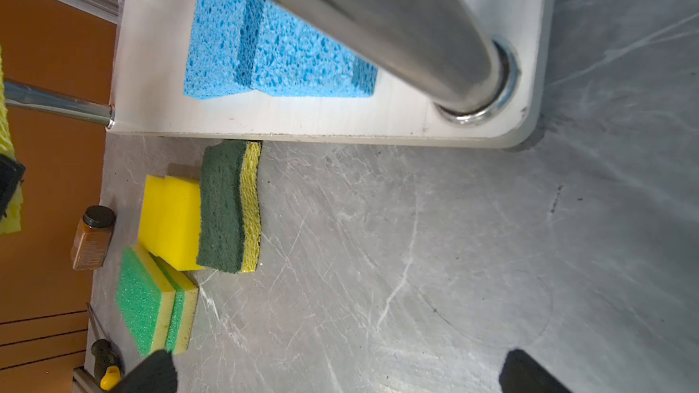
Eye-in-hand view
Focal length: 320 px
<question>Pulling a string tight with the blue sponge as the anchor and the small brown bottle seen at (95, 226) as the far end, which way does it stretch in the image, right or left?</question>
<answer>left</answer>
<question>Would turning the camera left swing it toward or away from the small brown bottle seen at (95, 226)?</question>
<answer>toward</answer>
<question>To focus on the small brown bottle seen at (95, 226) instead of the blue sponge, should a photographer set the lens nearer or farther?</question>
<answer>farther</answer>
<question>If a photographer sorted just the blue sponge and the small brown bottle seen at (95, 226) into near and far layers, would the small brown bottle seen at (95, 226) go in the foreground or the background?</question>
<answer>the background</answer>
